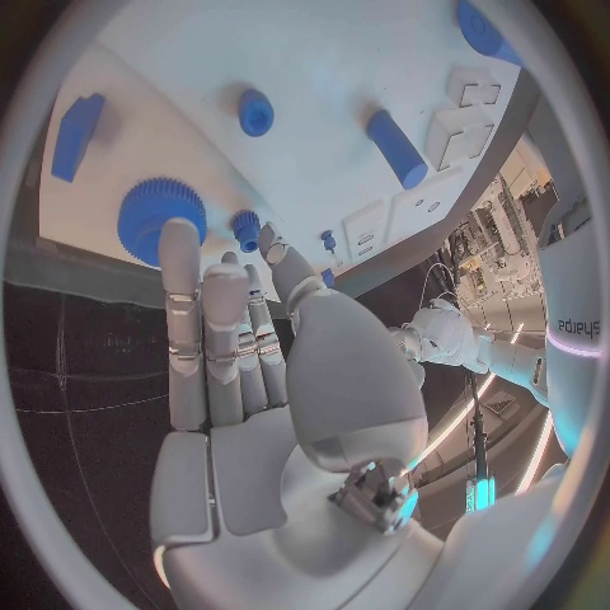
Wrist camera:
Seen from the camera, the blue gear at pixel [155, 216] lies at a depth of 3in.
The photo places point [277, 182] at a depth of 4in.
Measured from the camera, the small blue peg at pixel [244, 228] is 5in away.
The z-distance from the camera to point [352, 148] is 4in.
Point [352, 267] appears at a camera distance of 13in.
